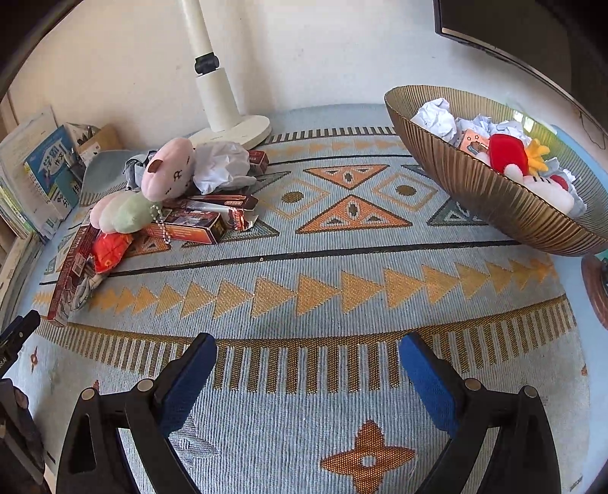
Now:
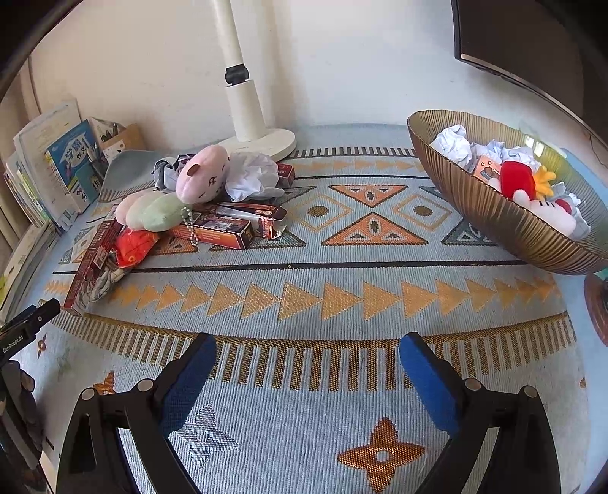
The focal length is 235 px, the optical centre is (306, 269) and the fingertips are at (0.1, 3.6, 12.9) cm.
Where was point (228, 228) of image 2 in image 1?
[198, 223]
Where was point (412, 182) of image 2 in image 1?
[394, 160]
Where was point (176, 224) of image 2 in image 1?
[147, 223]
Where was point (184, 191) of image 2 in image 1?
[149, 189]
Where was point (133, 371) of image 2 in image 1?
[115, 379]
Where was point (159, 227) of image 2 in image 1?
[130, 228]
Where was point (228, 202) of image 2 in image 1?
[198, 195]
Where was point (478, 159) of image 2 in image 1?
[464, 133]
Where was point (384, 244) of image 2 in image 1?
[364, 229]
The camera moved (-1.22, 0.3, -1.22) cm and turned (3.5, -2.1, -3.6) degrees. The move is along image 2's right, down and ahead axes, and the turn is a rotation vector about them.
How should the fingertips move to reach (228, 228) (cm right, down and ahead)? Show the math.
In image 1: (198, 223)
Lens distortion: too large to triangulate
Estimated depth ≈ 18.3 cm
Right of the camera ≈ -6.3 cm
Down from the camera ≈ -3.3 cm
From the fingertips = (right, down, depth) - fingertips = (-6.3, -3.3, 18.3) - (0.1, 3.6, 12.9) = (-6.4, -6.9, 5.4) cm
Between the fingers? no
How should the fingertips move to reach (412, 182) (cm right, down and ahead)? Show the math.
In image 1: (394, 160)
Lens distortion: too large to triangulate
Estimated depth ≈ 23.1 cm
Right of the camera ≈ 11.9 cm
Down from the camera ≈ -9.8 cm
From the fingertips = (right, down, depth) - fingertips = (11.9, -9.8, 23.1) - (0.1, 3.6, 12.9) = (11.8, -13.4, 10.2) cm
Between the fingers? no
